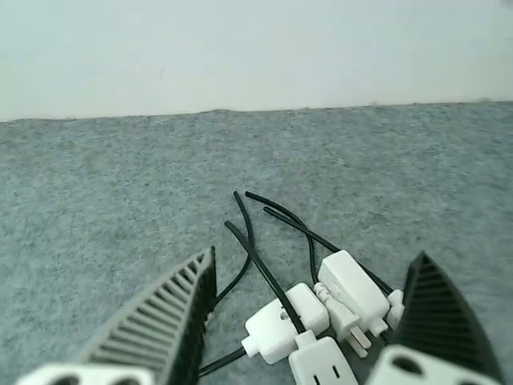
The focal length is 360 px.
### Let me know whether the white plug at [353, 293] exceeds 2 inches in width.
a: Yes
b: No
b

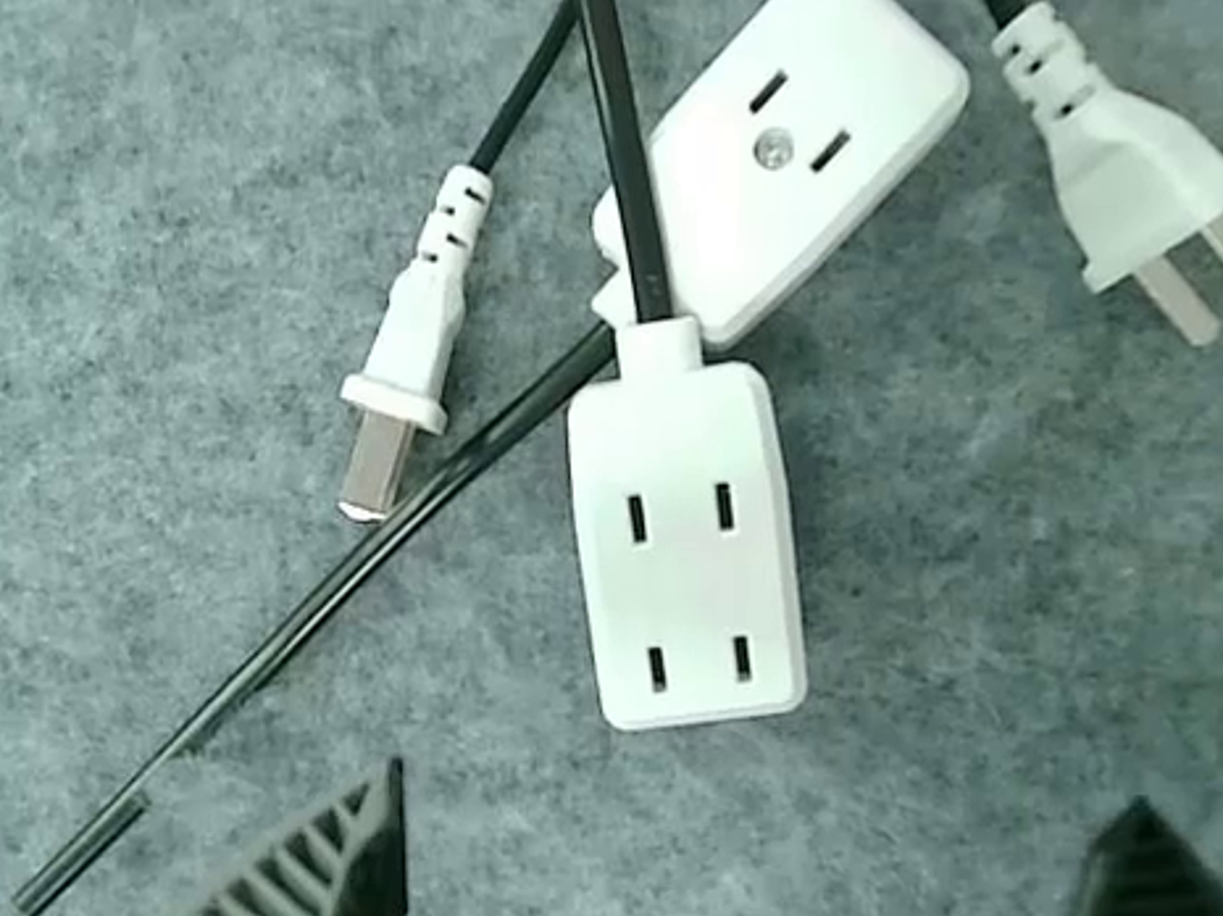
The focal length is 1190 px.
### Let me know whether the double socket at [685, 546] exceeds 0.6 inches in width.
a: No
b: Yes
b

